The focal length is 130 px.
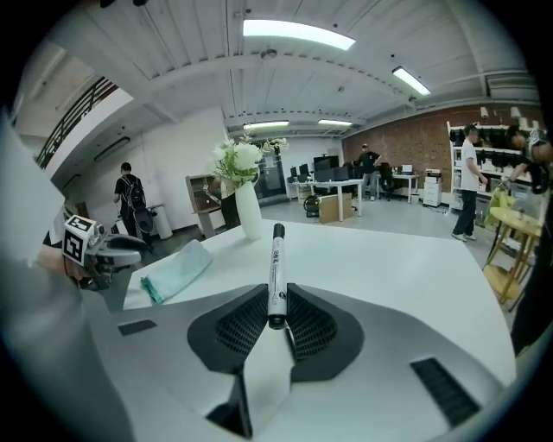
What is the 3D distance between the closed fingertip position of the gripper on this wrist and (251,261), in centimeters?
22.1

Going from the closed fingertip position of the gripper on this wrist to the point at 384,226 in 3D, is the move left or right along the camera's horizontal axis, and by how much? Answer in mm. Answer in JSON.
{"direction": "right", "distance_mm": 1848}

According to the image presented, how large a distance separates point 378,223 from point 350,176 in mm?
1126

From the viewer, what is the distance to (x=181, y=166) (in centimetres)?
229.5

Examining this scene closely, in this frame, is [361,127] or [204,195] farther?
[361,127]

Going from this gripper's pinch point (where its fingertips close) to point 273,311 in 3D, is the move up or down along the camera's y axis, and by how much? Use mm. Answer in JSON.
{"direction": "down", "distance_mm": 22}

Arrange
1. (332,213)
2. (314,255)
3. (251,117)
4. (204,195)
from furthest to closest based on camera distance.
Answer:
(251,117) → (332,213) → (204,195) → (314,255)

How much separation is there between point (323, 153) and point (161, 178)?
18.755ft

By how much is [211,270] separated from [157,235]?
3.416 meters

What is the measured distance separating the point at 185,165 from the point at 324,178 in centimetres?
295.4

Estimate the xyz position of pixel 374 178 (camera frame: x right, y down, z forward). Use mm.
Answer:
(2980, -1301, 3382)

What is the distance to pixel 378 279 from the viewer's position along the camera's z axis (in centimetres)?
18.4

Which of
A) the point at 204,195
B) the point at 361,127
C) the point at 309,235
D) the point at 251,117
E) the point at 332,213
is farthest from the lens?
the point at 361,127

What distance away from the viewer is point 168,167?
2.222 meters

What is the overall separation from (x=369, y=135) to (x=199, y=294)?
19.663 ft

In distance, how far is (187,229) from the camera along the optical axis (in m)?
2.644

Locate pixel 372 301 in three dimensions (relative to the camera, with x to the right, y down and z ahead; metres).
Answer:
(0.141, 0.121, 0.149)

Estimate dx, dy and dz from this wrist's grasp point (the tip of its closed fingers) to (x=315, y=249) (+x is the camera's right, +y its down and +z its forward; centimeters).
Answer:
(10.2, 2.1, 20.9)

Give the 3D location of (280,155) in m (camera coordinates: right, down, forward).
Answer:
(0.105, -2.590, 4.907)

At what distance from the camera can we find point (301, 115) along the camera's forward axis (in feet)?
10.582

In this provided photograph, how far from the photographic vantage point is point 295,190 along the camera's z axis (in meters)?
5.470

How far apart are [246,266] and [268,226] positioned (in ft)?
0.857

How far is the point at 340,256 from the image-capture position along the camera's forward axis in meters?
0.269

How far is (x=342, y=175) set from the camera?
2.288 metres

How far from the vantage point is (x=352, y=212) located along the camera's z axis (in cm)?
276.2

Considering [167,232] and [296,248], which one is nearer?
[296,248]
